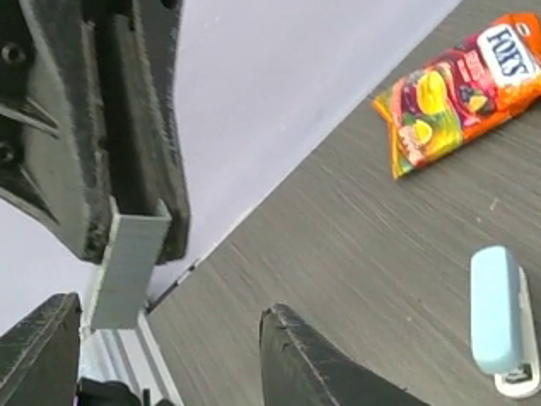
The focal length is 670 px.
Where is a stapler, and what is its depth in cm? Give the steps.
Location: (502, 316)
Edge pixels: (489, 248), (512, 398)
Apparent size = √((512 − 489)² + (398 − 248)²) = 152 px
Physical size ≈ 10.6 cm
Depth = focal length × physical size / apparent size = 670 × 10.6 / 152 = 46.7 cm
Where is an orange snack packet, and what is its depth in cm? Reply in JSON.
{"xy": [487, 79], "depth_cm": 59.0}
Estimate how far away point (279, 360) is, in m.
0.117
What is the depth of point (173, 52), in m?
0.186
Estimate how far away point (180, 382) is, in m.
0.697
